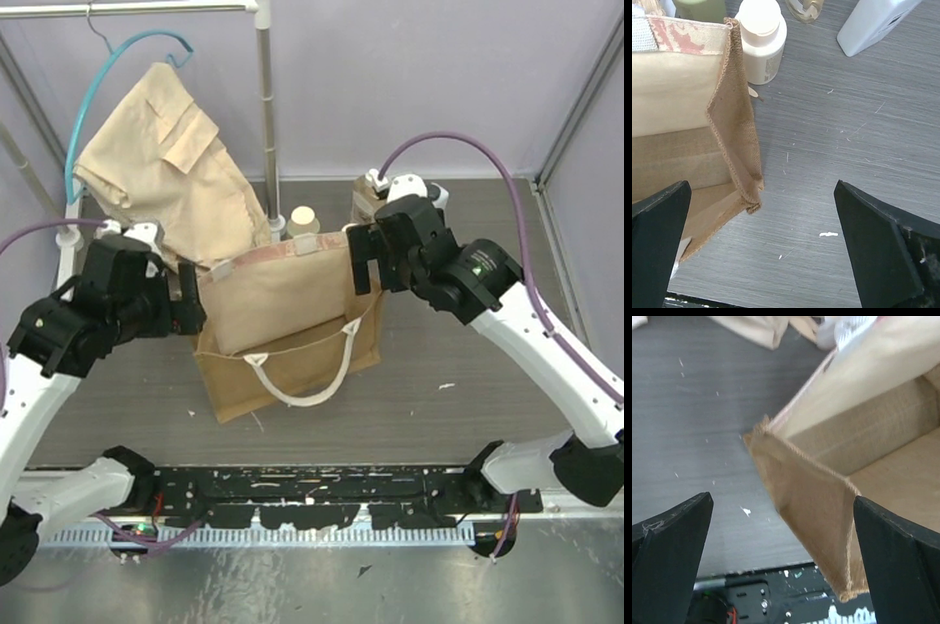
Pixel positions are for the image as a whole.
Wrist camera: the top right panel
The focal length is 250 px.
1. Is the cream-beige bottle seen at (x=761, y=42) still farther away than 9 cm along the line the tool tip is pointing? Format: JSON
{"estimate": true}
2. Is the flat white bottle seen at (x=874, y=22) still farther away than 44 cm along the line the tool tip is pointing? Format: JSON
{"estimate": false}
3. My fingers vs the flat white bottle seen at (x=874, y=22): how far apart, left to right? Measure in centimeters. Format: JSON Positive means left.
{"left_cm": -14.6}
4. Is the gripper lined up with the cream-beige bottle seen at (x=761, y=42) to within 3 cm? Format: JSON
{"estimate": true}
